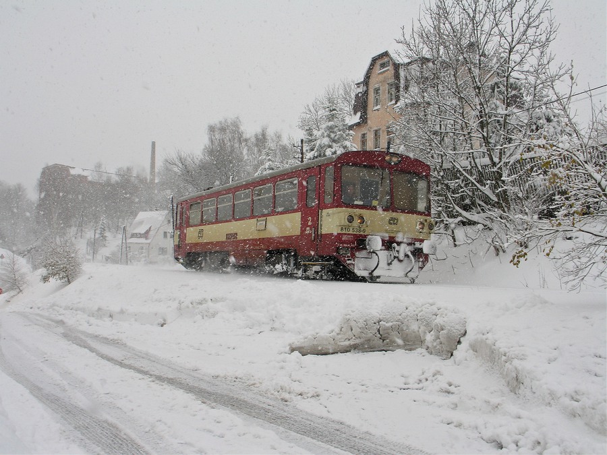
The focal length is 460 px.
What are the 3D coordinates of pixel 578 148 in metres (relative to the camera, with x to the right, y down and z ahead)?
(3.00, -0.86, 4.97)

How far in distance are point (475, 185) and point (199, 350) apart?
9.93 meters

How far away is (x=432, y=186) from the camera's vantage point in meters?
14.7

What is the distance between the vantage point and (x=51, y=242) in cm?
2267

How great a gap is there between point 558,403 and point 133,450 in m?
3.30

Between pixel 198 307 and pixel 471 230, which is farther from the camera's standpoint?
pixel 471 230

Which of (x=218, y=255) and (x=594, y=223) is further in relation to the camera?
(x=218, y=255)

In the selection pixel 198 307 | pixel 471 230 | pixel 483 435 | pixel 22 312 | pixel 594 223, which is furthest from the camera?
pixel 471 230

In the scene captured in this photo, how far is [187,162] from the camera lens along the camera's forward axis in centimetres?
4119

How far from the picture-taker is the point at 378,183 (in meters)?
10.9

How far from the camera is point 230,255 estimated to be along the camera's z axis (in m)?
14.5

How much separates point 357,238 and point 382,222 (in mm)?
832

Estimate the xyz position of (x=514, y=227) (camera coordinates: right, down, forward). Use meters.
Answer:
(5.49, 0.00, 11.83)

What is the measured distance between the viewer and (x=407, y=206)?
36.9 ft

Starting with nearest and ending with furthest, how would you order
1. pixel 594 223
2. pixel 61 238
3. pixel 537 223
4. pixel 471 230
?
pixel 537 223, pixel 594 223, pixel 471 230, pixel 61 238

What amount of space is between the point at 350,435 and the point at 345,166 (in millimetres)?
7458

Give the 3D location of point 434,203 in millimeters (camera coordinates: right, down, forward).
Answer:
(4235, -766, 14789)

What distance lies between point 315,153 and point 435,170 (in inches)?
554

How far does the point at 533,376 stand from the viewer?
3.96m

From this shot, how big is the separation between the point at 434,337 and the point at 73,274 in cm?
1843

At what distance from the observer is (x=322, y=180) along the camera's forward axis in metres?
10.6

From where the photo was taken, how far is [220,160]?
41406 millimetres

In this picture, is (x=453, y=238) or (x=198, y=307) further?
(x=453, y=238)
